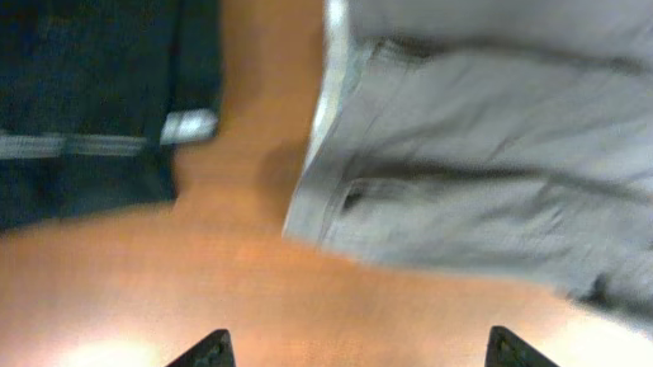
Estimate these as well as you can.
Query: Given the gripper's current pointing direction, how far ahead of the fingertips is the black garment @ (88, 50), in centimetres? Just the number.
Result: 31.7
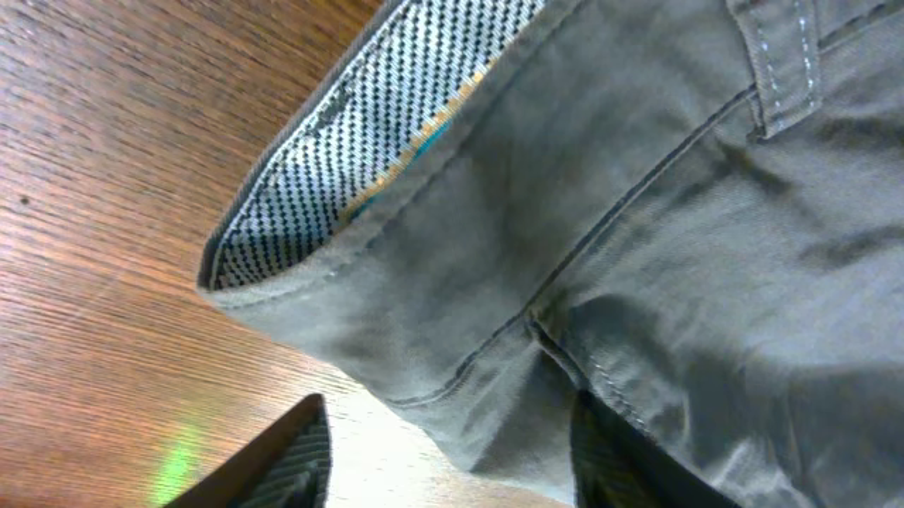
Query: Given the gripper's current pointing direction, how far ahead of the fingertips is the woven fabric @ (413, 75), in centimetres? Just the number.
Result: 1.4
